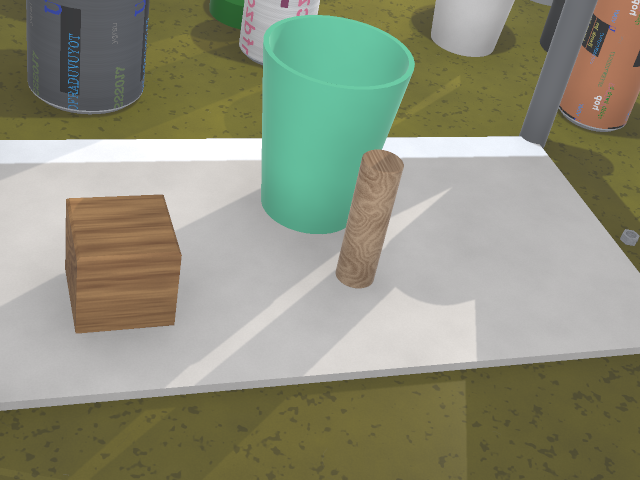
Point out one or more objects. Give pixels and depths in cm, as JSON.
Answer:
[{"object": "cube", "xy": [121, 263], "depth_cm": 43.9}]

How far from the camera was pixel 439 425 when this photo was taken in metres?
0.46

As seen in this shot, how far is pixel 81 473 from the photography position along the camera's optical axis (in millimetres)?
405

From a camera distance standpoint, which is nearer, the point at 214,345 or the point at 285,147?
the point at 214,345

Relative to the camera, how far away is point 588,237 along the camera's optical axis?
595mm

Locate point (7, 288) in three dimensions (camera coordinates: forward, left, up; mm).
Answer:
(476, 152, -24)

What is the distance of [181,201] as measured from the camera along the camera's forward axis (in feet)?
1.82

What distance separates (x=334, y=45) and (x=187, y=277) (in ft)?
0.51

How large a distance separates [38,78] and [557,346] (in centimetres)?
35.1

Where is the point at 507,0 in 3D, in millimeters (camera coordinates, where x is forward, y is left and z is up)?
(750, -144, 183)

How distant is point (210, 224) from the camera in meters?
0.54

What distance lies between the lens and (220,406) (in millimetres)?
447

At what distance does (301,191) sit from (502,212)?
141 mm

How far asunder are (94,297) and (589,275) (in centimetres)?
28.4

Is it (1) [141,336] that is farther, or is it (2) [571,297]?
(2) [571,297]

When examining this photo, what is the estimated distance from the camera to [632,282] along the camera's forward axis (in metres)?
0.57

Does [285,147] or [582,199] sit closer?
[285,147]

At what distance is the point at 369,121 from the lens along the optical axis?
19.73 inches
